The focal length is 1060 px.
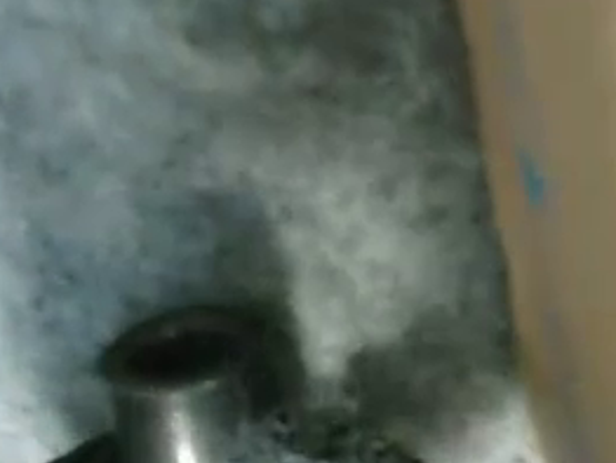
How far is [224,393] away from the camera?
0.312 ft

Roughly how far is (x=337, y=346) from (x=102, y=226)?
0.025 m

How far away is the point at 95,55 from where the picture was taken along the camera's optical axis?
0.090m

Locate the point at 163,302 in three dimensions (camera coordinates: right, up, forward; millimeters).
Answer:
(-14, -7, 100)

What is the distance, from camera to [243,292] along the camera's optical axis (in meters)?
0.099

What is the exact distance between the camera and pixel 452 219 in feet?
0.315

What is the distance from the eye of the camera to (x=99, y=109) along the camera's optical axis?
3.61 inches

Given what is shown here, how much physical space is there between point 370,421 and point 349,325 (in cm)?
1.1

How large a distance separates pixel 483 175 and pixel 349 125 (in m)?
0.013

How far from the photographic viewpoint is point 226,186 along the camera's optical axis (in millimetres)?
95

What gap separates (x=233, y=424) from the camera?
9.6 cm

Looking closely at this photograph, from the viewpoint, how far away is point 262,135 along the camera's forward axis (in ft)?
0.304

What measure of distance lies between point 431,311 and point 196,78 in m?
0.031

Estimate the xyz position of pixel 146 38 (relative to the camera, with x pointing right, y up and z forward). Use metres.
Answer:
(-0.014, 0.016, 0.089)

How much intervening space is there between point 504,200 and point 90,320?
40 mm

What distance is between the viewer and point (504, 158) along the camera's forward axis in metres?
0.092

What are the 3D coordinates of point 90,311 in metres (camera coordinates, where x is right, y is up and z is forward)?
(-0.021, -0.008, 0.100)

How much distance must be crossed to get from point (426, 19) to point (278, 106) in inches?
0.56
